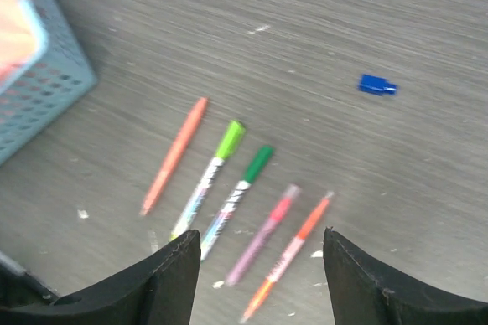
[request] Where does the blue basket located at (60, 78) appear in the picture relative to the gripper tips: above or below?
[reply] above
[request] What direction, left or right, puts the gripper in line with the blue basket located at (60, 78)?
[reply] left
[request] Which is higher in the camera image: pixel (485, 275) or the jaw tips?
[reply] the jaw tips
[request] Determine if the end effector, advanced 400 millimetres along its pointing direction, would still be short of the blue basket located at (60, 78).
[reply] no
